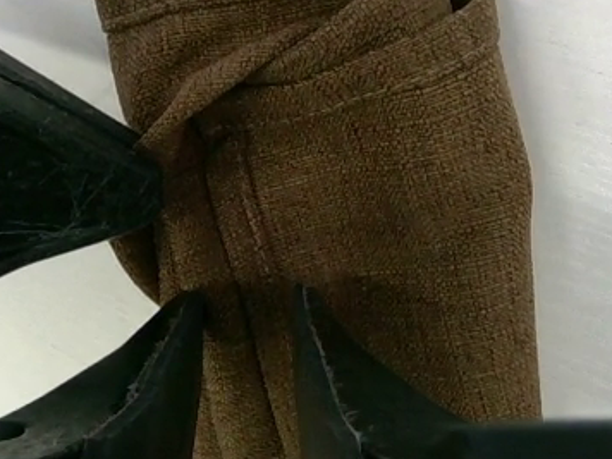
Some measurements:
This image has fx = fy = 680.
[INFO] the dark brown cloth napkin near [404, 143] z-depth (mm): 138
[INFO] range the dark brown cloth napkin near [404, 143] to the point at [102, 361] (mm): 73
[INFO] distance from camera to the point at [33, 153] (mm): 113
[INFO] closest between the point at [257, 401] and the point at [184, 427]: point at [184, 427]
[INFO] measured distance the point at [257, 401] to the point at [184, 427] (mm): 49
